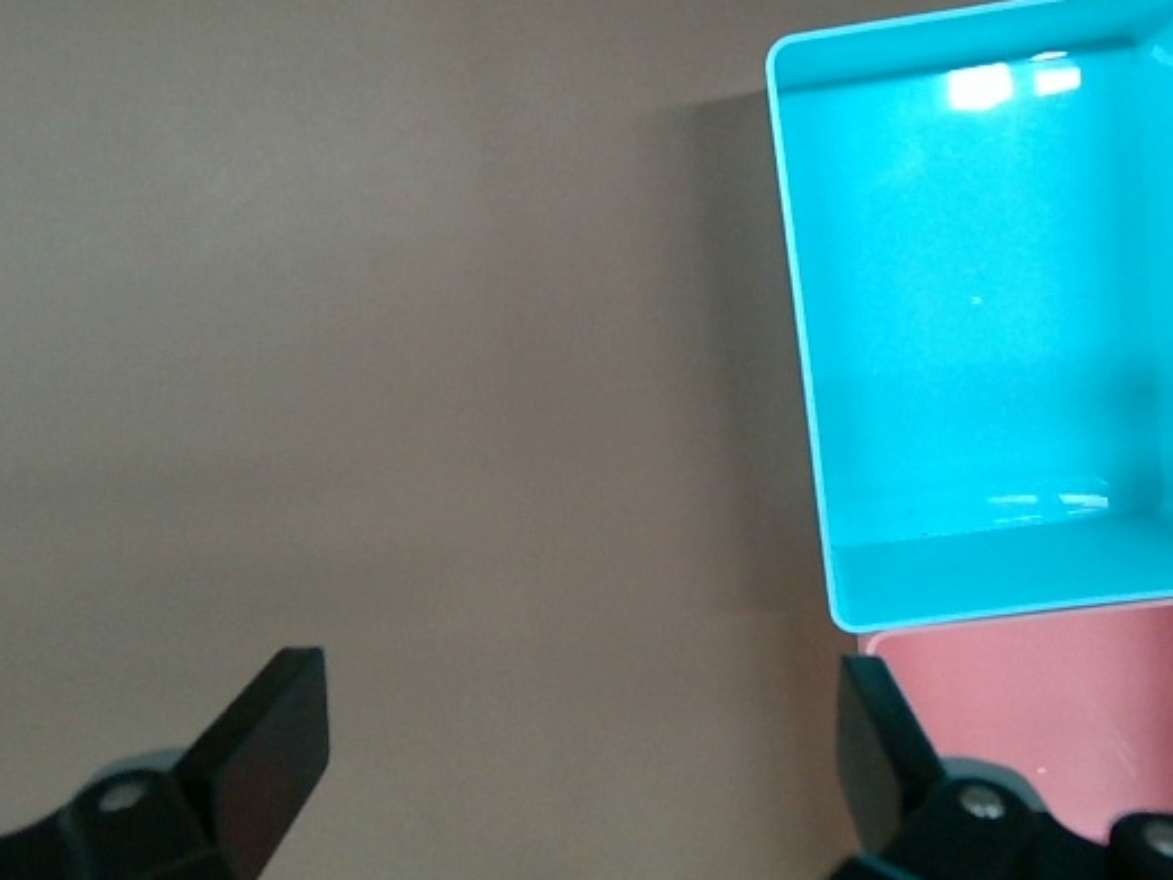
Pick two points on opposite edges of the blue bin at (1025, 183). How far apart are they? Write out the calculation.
True size: about 31.8 cm
Opposite edges: (1009, 3), (1080, 604)
Size in pixels = sqrt((1080 - 1009)^2 + (604 - 3)^2) = 605 px
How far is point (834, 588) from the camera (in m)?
0.478
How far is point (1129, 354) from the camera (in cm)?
54.8
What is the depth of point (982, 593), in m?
0.487
